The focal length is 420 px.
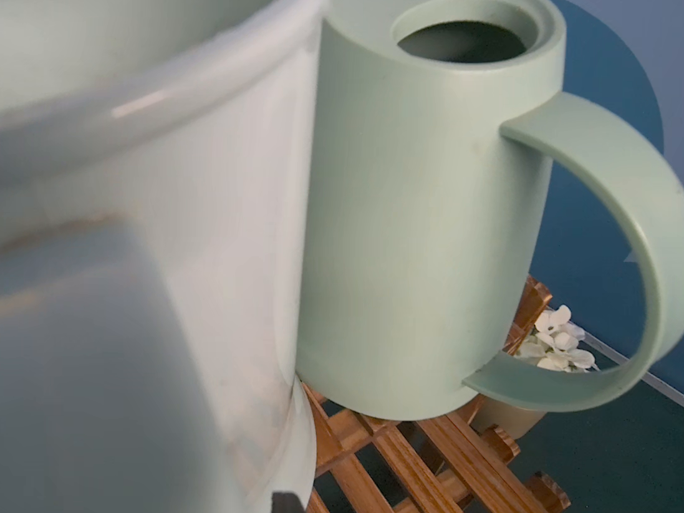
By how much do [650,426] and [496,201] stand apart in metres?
0.517

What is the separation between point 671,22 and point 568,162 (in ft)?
1.517

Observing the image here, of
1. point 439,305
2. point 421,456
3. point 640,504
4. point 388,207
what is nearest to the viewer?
point 388,207

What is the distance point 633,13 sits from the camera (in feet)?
1.674

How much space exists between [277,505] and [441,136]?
0.115 metres

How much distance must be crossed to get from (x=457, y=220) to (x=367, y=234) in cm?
3.1

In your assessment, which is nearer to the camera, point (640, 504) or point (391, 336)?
point (391, 336)

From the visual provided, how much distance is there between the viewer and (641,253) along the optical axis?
0.467 ft

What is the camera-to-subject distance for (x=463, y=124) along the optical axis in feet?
0.487

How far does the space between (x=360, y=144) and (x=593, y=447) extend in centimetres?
51.1

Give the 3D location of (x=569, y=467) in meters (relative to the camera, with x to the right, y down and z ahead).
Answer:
(0.228, 0.208, 0.516)

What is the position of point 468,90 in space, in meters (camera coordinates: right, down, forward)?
(0.037, -0.048, 0.144)

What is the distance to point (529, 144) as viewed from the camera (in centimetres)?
15.2

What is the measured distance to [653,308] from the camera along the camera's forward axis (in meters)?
0.150

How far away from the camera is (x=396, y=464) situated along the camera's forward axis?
0.337 metres

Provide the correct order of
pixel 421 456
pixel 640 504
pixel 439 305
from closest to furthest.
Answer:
pixel 439 305 < pixel 421 456 < pixel 640 504

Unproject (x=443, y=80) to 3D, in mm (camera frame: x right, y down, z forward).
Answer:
(29, -51, 142)

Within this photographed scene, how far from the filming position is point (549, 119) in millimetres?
152

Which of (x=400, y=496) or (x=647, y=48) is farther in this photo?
(x=647, y=48)

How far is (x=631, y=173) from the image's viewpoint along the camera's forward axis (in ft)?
0.477

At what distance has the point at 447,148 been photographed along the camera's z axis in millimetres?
152

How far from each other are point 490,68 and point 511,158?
0.030 m

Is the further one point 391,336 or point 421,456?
point 421,456
